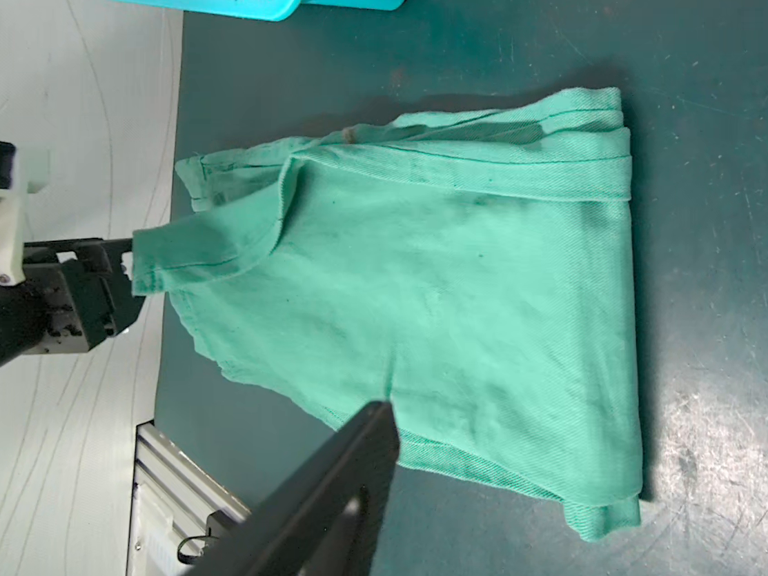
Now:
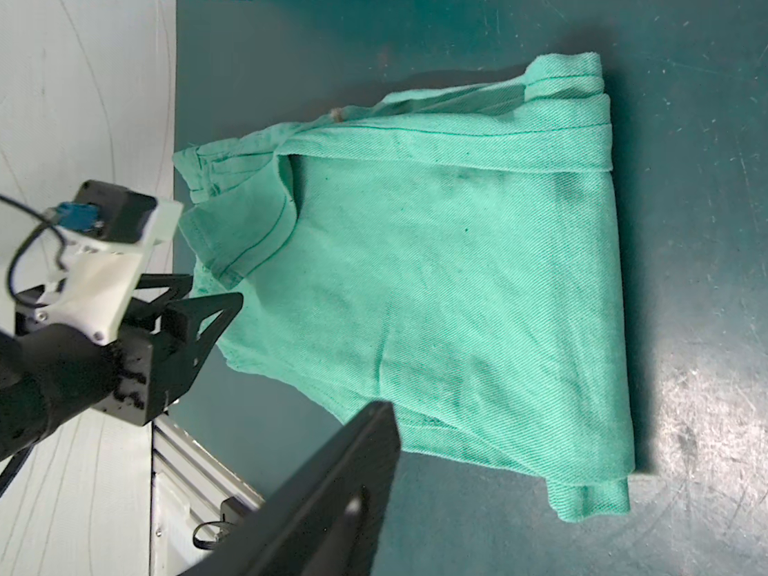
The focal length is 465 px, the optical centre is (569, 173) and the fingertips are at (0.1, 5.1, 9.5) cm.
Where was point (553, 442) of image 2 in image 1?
[578, 465]
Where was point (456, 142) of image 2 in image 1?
[478, 168]
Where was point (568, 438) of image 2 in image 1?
[594, 459]
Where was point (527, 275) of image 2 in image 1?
[551, 300]
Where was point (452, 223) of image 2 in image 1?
[464, 249]
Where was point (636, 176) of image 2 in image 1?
[644, 205]
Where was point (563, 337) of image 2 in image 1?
[589, 360]
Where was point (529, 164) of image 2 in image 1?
[555, 193]
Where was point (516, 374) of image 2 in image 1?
[536, 399]
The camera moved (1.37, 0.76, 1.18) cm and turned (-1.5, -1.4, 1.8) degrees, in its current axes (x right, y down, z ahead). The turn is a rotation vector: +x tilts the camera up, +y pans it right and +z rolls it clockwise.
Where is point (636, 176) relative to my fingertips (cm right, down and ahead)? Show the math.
Match in image 1: (644, 205)
Lens distortion: small
Without the rotation = (644, 205) rotated by (1.5, 1.4, -1.8) degrees = (656, 190)
Shift in x = 656 - 636 = 20 px
Pixels from centre = 656 - 569 = 87 px
Depth = (focal length * move right - pixels from centre * move ahead) / shift = (465 * 1.37 - 87 * 1.18) / 20 = (637.05 - 102.66) / 20 = 534.39 / 20 = 26.7 cm
Right of the camera = (x - centre x) * depth / focal length = (636 - 569) * 26.7 / 465 = 3.8 cm
Down from the camera = (y - centre y) * depth / focal length = (176 - 173) * 26.7 / 465 = 0.2 cm
Offset = (right, down, depth) - fingertips = (3.8, 0.2, 26.7) - (0.1, 5.1, 9.5) = (3.7, -4.9, 17.2) cm
Between the fingers? no
